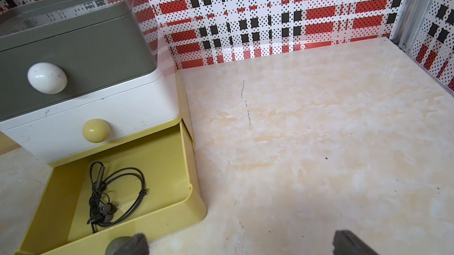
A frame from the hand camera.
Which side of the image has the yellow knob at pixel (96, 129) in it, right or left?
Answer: left
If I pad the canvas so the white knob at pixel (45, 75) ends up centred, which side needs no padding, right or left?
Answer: right
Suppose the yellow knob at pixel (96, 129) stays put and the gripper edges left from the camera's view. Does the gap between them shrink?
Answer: yes
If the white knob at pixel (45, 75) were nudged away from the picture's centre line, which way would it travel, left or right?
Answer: left
